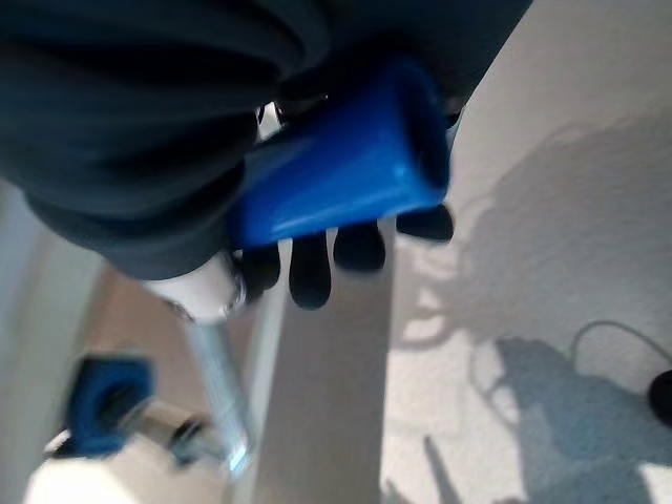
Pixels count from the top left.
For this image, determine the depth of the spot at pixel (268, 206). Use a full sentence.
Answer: The camera sees the spot at pixel (268, 206) at a depth of 92 mm.
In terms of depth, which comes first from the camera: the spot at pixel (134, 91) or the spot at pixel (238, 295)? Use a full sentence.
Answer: When the spot at pixel (134, 91) and the spot at pixel (238, 295) are compared by distance to the camera, the closer is the spot at pixel (134, 91).
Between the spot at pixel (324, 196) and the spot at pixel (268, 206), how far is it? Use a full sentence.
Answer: From the spot at pixel (268, 206) to the spot at pixel (324, 196) it is 19 mm.
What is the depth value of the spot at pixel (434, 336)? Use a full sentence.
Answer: The spot at pixel (434, 336) is at a depth of 423 mm.
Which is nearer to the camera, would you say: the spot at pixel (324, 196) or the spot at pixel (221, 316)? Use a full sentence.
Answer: Of the spot at pixel (324, 196) and the spot at pixel (221, 316), nearest the camera position is the spot at pixel (324, 196).
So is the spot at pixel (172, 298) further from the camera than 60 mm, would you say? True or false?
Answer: true
